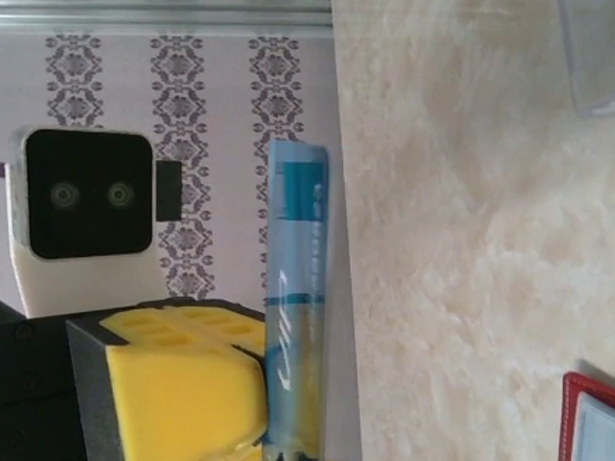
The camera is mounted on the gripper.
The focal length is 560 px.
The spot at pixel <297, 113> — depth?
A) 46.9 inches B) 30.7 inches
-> B
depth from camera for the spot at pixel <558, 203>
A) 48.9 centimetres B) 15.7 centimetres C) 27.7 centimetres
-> C
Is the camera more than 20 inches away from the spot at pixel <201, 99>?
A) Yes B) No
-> A
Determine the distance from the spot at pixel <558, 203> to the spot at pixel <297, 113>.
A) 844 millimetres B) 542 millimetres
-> B
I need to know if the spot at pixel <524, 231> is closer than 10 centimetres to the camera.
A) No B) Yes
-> A
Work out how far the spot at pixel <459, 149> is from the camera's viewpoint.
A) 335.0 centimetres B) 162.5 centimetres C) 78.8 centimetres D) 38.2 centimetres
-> D
